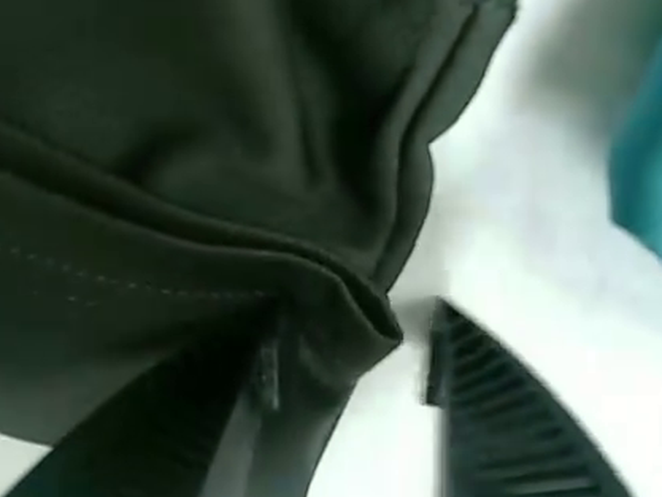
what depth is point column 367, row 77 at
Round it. 11 cm
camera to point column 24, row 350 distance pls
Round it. 13 cm
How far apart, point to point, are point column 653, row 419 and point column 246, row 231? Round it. 8 cm
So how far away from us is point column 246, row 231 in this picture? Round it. 12 cm
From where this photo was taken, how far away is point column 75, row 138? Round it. 11 cm
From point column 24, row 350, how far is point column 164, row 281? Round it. 3 cm
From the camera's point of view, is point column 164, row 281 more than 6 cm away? yes
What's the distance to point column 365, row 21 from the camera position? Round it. 10 cm
